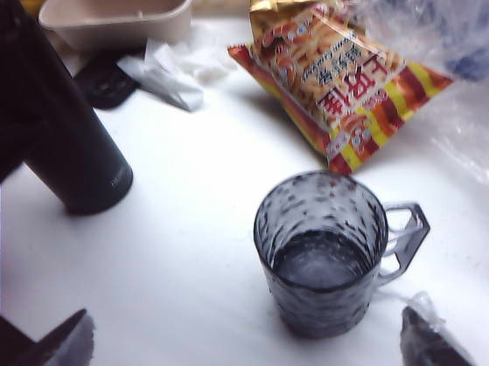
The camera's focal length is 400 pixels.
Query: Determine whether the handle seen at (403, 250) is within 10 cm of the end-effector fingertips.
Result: no
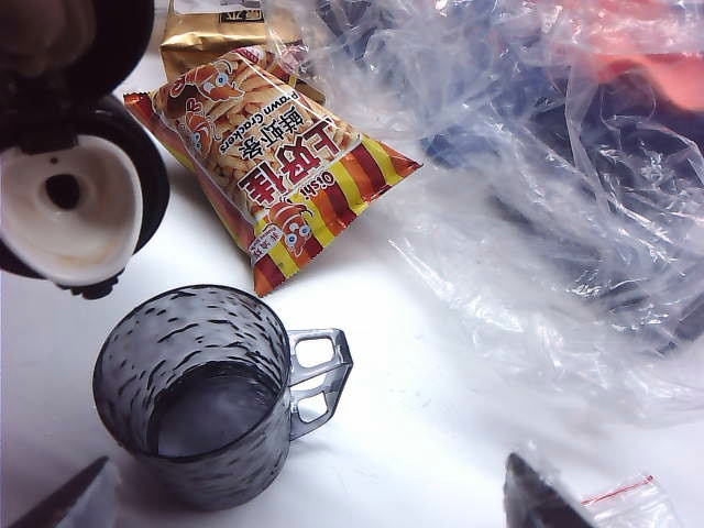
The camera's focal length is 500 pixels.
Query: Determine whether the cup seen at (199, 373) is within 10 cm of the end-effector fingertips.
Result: no
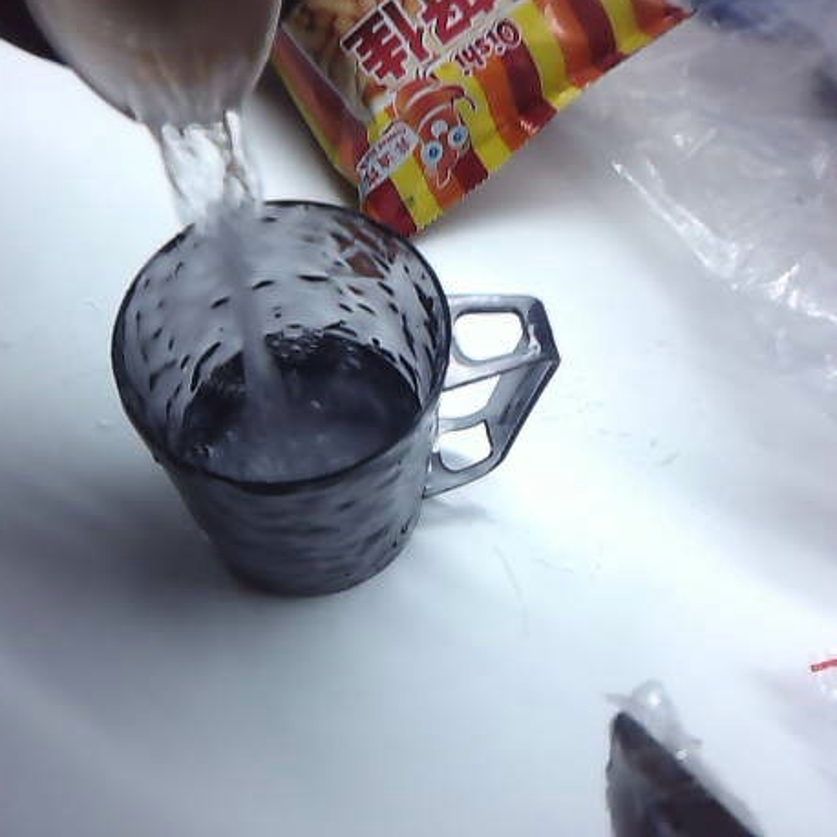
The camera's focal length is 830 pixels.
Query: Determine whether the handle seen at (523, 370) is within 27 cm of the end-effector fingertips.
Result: yes
